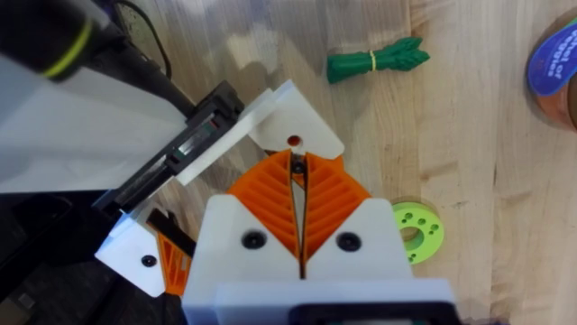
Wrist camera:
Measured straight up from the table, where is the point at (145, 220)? 175 mm
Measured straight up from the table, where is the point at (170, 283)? 179 mm
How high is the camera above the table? 360 mm
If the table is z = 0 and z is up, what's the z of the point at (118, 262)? 187 mm
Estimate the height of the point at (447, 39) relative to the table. 0 mm
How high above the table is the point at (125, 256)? 186 mm
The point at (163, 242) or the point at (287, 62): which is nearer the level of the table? the point at (287, 62)
